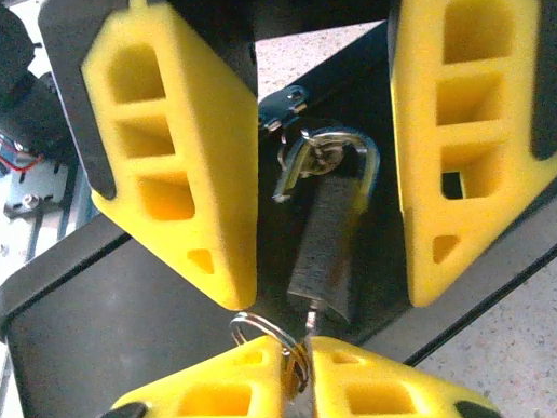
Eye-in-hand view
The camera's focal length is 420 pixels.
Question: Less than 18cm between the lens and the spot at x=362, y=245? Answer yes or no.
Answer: yes

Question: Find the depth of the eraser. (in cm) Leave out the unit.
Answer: not in frame

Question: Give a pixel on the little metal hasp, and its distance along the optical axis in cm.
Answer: x=288, y=102, 14.7cm

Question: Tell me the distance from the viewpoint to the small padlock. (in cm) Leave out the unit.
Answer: 11.2

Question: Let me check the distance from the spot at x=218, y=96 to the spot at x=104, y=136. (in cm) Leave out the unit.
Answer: 2.5

